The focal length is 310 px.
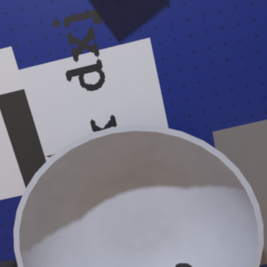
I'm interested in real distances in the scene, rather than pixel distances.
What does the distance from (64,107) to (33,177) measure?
0.169 feet

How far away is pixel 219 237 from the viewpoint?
0.196 m

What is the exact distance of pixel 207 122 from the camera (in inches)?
7.69

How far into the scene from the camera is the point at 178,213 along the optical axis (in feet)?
0.672

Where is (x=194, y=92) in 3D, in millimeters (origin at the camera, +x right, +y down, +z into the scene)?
(37, -25, 191)

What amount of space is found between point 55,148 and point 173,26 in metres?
0.104

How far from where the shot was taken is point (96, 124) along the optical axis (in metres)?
0.194

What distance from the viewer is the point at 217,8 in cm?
18.0

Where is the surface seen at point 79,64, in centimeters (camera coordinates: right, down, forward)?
(-3.2, -4.1, 18.5)

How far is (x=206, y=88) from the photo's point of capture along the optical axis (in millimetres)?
190

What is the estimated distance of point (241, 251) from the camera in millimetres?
183

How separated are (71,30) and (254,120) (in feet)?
0.407

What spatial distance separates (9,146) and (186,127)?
0.370 ft

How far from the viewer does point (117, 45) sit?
183 millimetres
